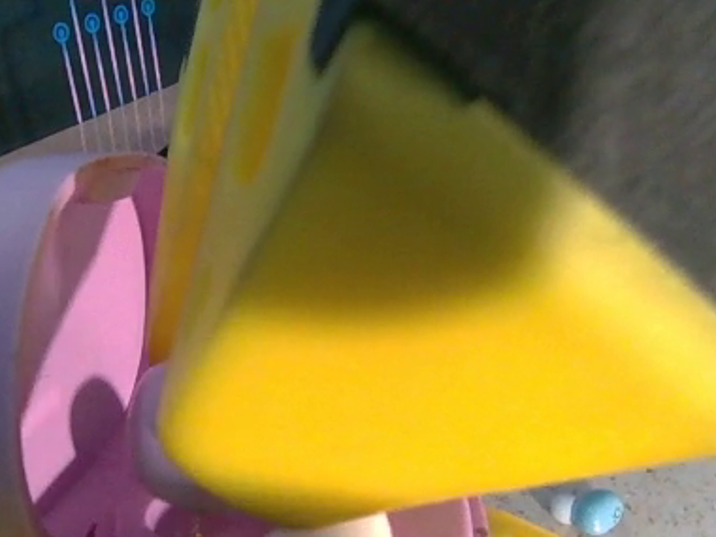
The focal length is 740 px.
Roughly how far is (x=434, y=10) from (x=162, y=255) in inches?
1.83

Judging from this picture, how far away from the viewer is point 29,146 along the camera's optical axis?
64.1cm

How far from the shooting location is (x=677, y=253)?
0.119 ft

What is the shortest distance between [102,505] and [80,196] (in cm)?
3.2

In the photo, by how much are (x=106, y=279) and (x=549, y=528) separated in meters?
0.264

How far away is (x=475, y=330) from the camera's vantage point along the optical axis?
1.49 inches

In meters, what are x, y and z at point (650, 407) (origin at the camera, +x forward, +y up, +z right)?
(0.041, -0.008, 0.016)

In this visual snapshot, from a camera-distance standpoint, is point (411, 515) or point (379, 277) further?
point (411, 515)

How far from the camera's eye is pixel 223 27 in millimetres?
66

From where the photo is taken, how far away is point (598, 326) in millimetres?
37

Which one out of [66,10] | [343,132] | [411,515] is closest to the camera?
[343,132]

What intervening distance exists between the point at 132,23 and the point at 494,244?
0.760m

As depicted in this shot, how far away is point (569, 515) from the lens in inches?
12.04

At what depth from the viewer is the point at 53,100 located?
2.162ft

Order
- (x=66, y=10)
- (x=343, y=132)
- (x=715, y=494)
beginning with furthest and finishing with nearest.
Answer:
1. (x=66, y=10)
2. (x=715, y=494)
3. (x=343, y=132)

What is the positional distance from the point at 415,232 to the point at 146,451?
0.042m

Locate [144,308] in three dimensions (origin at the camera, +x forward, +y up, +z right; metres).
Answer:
(0.104, -0.006, -0.031)

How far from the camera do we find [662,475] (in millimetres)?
333

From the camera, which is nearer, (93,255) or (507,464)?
(507,464)

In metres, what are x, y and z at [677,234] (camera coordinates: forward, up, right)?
(0.036, 0.002, 0.015)

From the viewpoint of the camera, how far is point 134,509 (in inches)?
2.68

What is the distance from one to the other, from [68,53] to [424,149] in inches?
27.97

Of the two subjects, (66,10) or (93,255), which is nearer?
(93,255)
